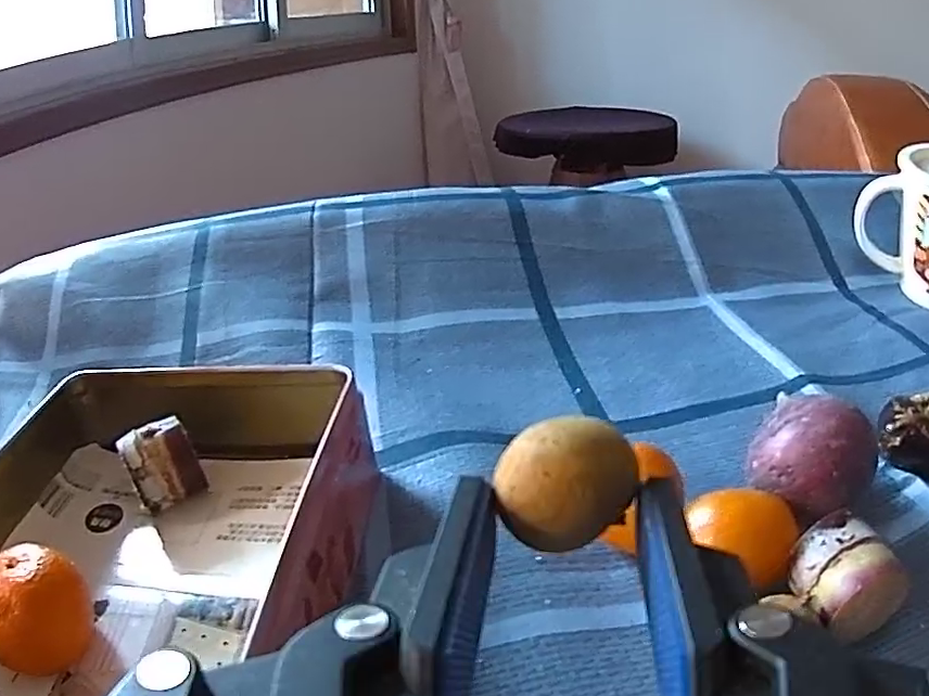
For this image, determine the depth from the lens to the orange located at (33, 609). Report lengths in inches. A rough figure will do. 6 inches
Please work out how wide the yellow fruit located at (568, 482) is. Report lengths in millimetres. 26 millimetres
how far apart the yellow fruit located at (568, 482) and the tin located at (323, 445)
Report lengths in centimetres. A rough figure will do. 12 centimetres
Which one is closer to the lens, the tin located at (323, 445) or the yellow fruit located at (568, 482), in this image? the yellow fruit
